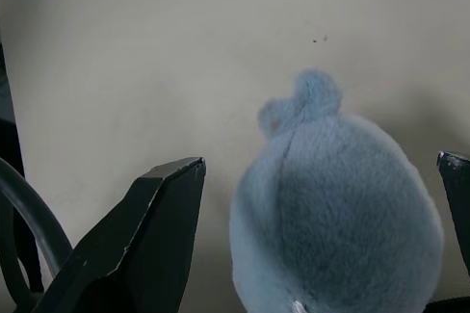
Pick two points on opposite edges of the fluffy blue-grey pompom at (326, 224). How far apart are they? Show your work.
True span: about 6.2 cm
Edge pixels: (244, 307), (402, 150)
Span in pixels = sqrt((402 - 244)^2 + (307 - 150)^2) = 223 px
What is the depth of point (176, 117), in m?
0.23
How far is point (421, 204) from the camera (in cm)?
10.4
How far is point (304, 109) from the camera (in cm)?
12.6
